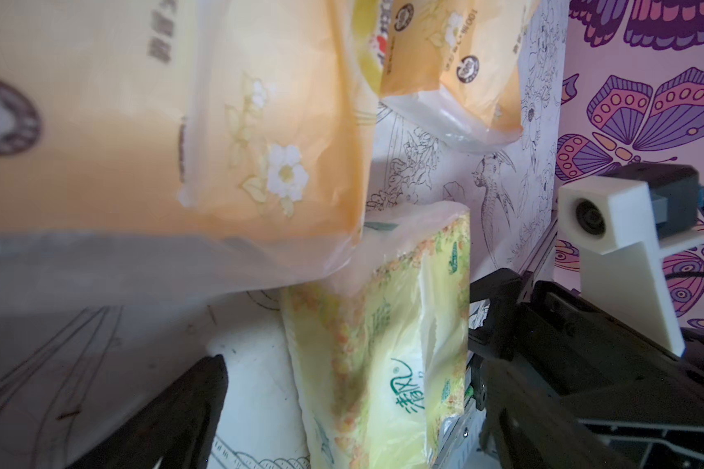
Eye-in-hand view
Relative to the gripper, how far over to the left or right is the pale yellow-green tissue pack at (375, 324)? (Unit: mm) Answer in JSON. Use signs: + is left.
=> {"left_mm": -6}
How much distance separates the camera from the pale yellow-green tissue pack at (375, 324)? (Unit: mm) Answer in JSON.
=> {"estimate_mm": 93}
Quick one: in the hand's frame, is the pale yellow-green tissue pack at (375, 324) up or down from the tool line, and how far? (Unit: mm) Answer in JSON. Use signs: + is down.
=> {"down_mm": -16}
